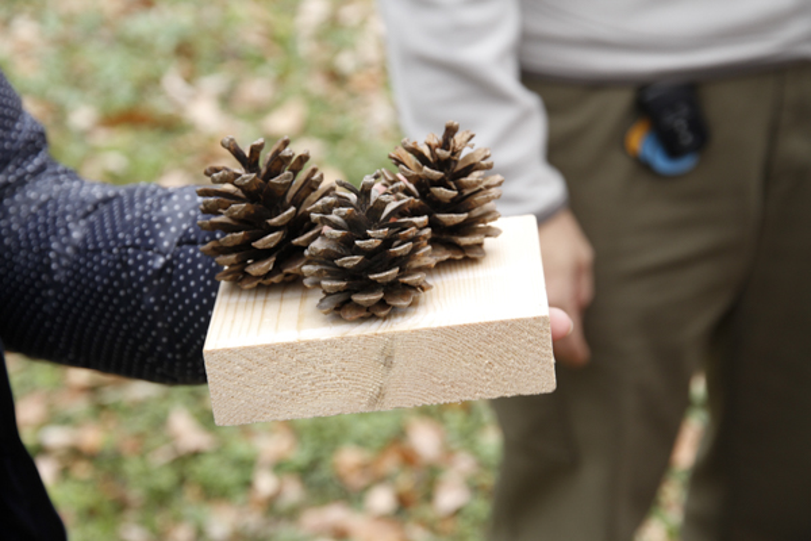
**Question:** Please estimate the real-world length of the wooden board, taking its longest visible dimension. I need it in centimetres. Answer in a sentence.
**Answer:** Judging from the image, the wooden board is about 14.0 centimeters long.

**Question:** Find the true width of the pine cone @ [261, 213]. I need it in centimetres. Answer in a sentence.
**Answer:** The pine cone @ [261, 213] measures 6.3 centimeters across.

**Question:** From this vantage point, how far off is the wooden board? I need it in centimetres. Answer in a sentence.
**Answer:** The z-distance from the camera to the wooden board is 48.6 centimeters.

